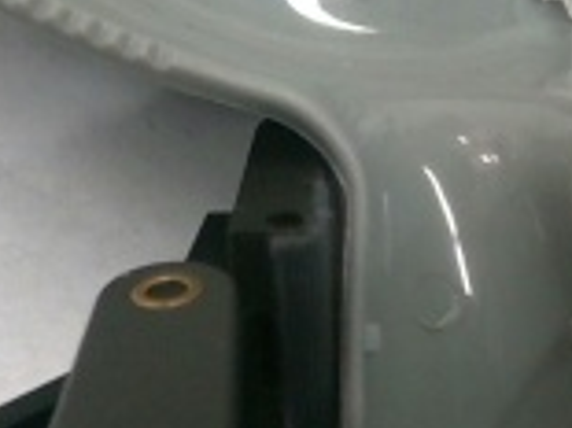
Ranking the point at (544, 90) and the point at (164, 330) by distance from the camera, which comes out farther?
The point at (544, 90)
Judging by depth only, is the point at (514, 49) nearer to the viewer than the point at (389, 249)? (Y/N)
N
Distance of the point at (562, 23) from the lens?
Approx. 11.9 cm
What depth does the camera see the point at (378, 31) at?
Approx. 11.6 cm
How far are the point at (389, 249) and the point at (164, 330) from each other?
Approx. 3.0 cm
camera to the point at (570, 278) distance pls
Approx. 8.9 cm
